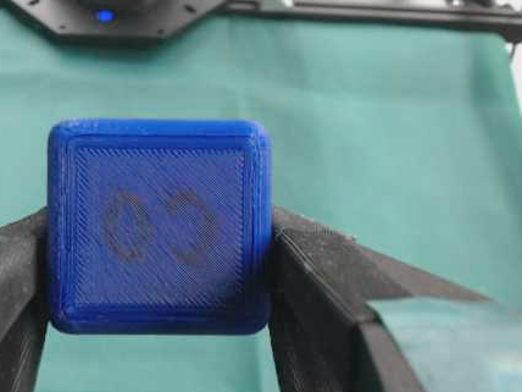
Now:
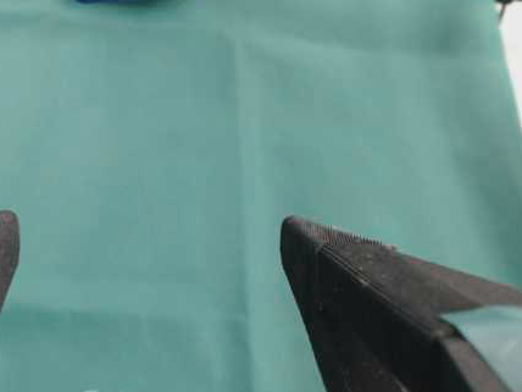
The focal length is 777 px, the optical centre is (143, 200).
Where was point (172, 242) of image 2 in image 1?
hidden
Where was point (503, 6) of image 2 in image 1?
[513, 47]
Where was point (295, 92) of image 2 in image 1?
[302, 147]
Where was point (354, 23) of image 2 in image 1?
[359, 72]
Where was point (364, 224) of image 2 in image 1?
hidden
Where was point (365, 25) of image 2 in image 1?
[371, 72]
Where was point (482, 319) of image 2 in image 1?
on the gripper
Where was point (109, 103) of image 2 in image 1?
hidden
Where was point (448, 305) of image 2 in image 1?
on the gripper
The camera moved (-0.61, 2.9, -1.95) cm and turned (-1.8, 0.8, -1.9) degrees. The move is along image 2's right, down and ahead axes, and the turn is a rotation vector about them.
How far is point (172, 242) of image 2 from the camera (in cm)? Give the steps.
In image 1: hidden, so can't triangulate
Estimated depth ≈ 49.7 cm
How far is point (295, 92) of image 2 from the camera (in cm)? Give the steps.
In image 1: (302, 147)
Lens distortion: small
With the camera's turn undone = (302, 147) rotated by (1.8, -0.8, 1.9) degrees = (293, 128)
Shift in y = 128 - 92 = 36 px
Pixels from centre = 128 - 200 = -72 px
Depth = (focal length × move down - pixels from centre × move ahead) / shift = (777 × 2.9 - (-72) × (-1.95)) / 36 = (2253.3 - 140.4) / 36 = 2112.9 / 36 = 58.7 cm
